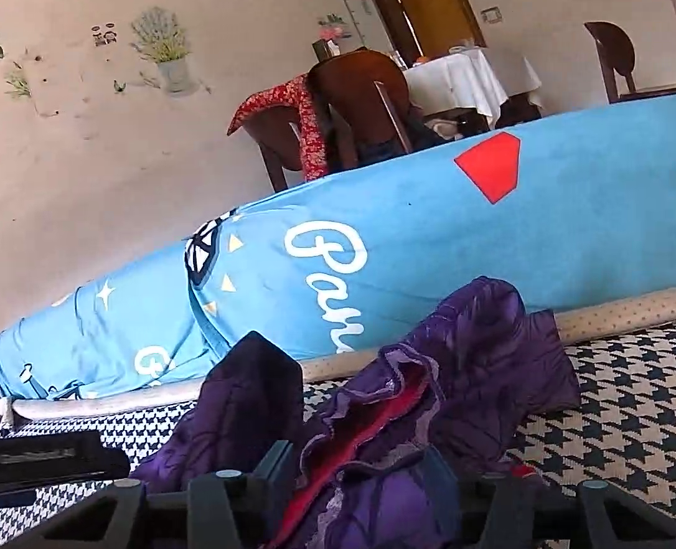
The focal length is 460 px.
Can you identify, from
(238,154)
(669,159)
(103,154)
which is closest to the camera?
(669,159)

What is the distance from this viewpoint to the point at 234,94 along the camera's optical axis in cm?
201.8

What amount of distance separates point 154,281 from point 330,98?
116.3cm

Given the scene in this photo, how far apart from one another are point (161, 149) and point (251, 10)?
1017mm

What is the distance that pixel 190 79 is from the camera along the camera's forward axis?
1853 millimetres

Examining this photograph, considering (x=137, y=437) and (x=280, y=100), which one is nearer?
(x=137, y=437)

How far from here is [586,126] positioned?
0.34 meters

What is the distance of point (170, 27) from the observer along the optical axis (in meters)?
1.79

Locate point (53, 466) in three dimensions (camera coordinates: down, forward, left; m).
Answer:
(0.074, 0.154, 0.120)

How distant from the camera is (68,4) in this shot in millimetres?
1415

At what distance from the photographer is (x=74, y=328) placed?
2.127ft

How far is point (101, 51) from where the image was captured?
5.061 ft

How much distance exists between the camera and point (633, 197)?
32.7 cm

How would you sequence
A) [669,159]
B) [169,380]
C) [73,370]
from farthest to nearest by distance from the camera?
[73,370]
[169,380]
[669,159]

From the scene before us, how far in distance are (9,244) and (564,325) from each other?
5.140ft

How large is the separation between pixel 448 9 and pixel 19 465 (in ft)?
14.68

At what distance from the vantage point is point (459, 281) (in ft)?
1.31

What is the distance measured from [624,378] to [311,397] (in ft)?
0.88

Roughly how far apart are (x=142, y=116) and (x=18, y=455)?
1.80 meters

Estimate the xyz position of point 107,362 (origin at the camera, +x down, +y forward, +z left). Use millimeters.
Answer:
(120, 622, 345)

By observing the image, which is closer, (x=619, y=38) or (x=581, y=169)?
(x=581, y=169)

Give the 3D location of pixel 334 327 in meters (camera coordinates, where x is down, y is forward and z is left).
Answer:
(0.053, 0.459, 0.003)

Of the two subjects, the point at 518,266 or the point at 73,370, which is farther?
the point at 73,370
